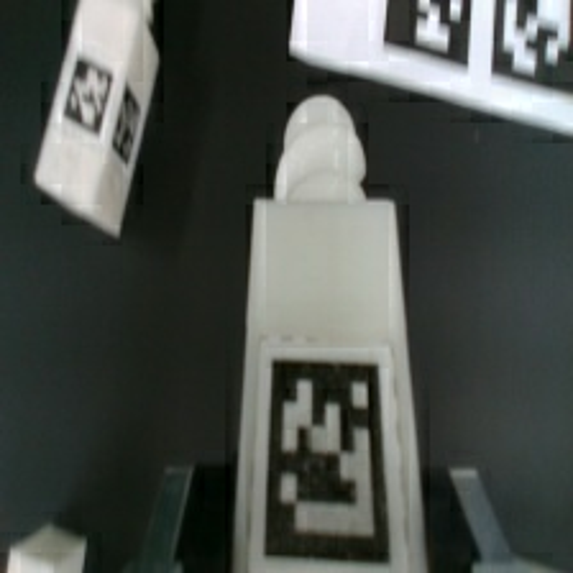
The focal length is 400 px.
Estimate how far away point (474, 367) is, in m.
0.217
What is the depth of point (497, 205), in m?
0.224
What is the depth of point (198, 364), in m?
0.218
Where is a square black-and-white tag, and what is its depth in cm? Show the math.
Position in the image: (90, 88)
Edges: (69, 90), (106, 99)
Span in pixels = √((106 - 69)² + (99 - 90)²) = 38 px
Actual span ≈ 1.8 cm
Depth = focal length × actual span / span in pixels = 400 × 1.8 / 38 = 18.9 cm
